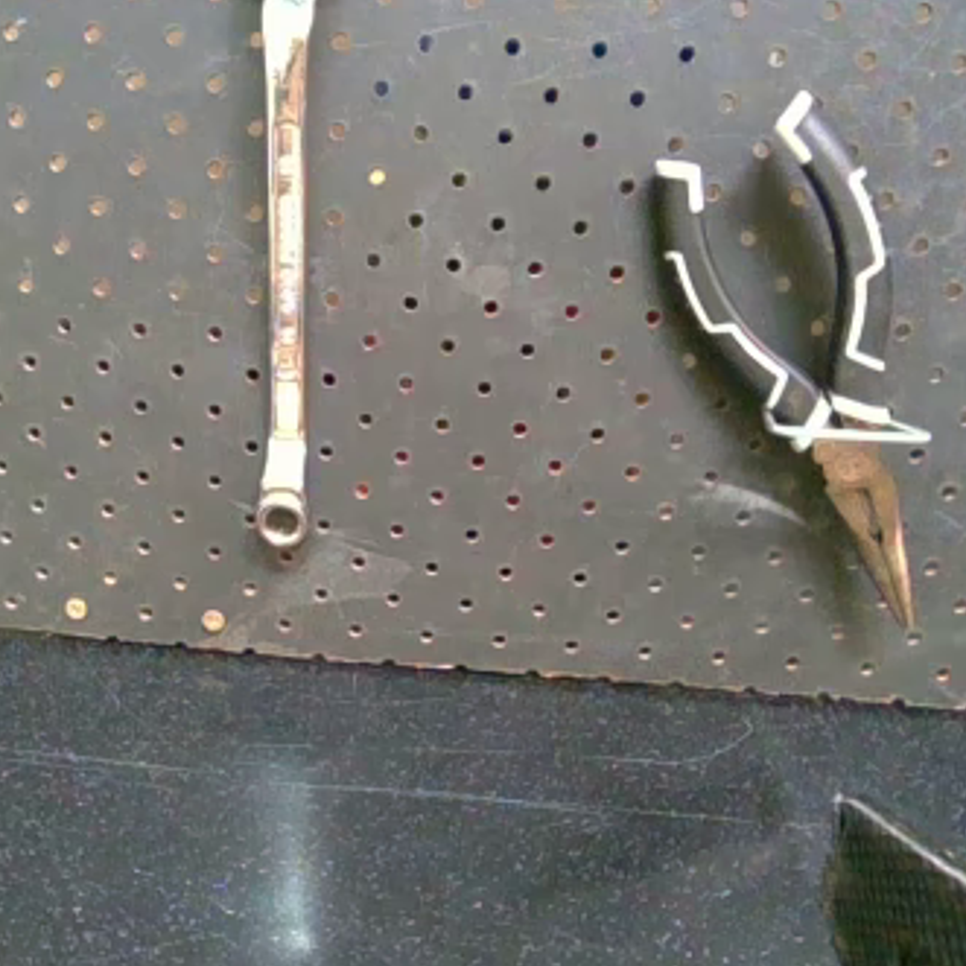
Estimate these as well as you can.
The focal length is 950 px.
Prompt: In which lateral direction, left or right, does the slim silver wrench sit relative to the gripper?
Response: Measured against the claw, the slim silver wrench lies left.

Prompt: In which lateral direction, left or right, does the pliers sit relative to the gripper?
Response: Measured against the claw, the pliers lie right.

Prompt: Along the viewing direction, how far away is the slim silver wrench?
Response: The slim silver wrench sits 32.0cm from the camera.

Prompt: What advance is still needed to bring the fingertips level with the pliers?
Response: The forward distance from the fingertips along the gripper's pointing direction to the pliers is 21.7cm.

